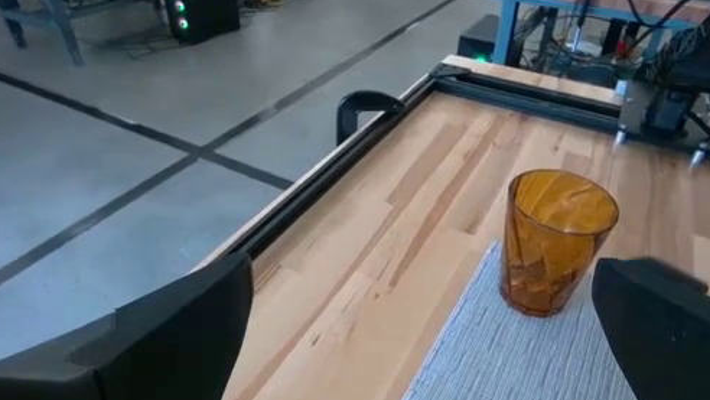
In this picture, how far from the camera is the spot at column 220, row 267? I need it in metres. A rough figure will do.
About 0.10 m from the camera.
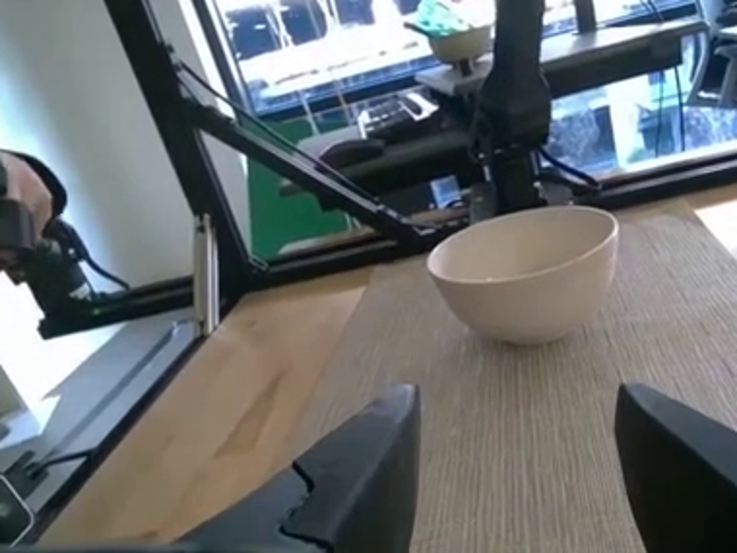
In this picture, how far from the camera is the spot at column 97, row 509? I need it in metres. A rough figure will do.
About 0.46 m from the camera.
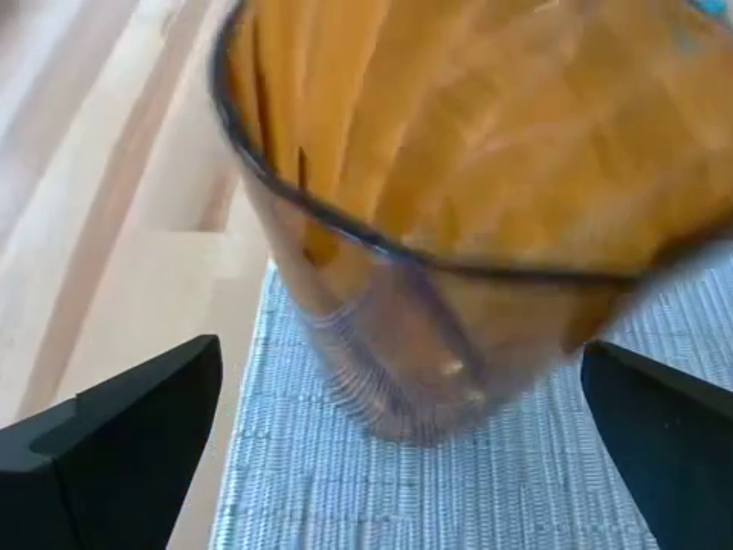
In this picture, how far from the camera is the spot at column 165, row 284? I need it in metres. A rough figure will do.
About 0.19 m from the camera.
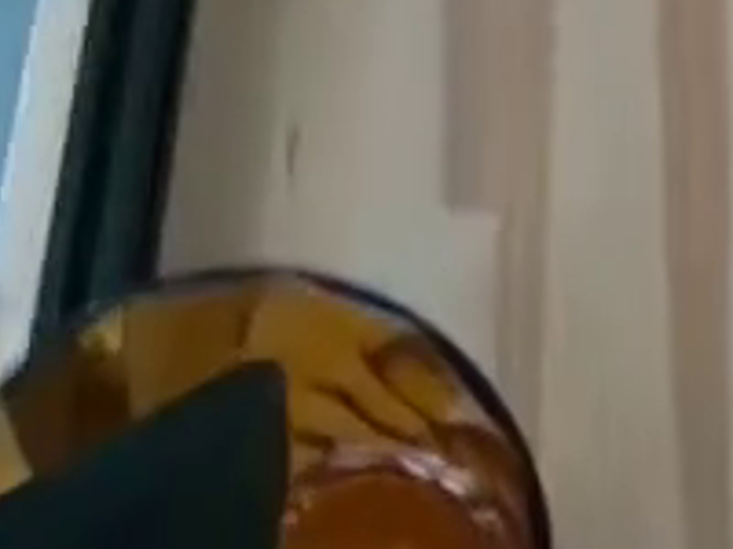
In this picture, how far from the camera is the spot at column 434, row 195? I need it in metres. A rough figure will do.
About 0.30 m from the camera.
